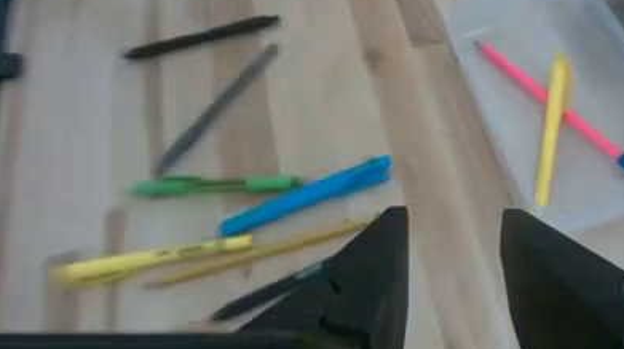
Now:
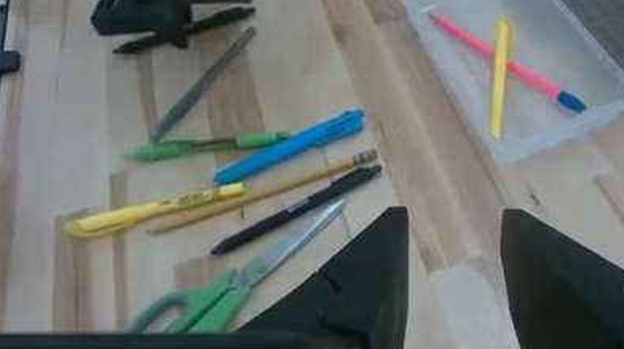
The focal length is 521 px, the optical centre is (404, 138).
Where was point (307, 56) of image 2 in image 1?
[333, 83]
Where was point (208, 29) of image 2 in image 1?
[226, 37]
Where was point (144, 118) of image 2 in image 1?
[148, 145]
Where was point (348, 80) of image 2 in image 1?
[378, 117]
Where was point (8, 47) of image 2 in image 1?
[11, 48]
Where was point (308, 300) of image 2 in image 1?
on the gripper
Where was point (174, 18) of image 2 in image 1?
moved
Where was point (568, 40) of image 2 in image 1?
out of view
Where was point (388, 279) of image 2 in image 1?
on the gripper
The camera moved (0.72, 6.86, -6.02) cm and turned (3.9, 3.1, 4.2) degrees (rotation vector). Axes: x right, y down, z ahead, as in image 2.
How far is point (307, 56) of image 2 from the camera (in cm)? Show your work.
Same point in image 1: (333, 83)
Lens distortion: small
Without the rotation = (333, 83) rotated by (-3.9, -3.1, -4.2) degrees = (302, 125)
Parallax in y = 125 - 56 = 69 px
Pixels from centre = 125 - 138 = -13 px
Depth = (focal length × move down - pixels from centre × move ahead) / parallax = (521 × 6.86 - (-13) × (-6.02)) / 69 = (3574.06 - 78.26) / 69 = 3495.8 / 69 = 50.7 cm
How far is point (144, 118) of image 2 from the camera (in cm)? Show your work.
Same point in image 1: (148, 145)
Lens distortion: small
Without the rotation = (148, 145) rotated by (-3.9, -3.1, -4.2) degrees = (113, 202)
Parallax in y = 202 - 118 = 84 px
Pixels from centre = 202 - 138 = 64 px
Depth = (focal length × move down - pixels from centre × move ahead) / parallax = (521 × 6.86 - 64 × (-6.02)) / 84 = (3574.06 - (-385.28)) / 84 = 3959.34 / 84 = 47.1 cm
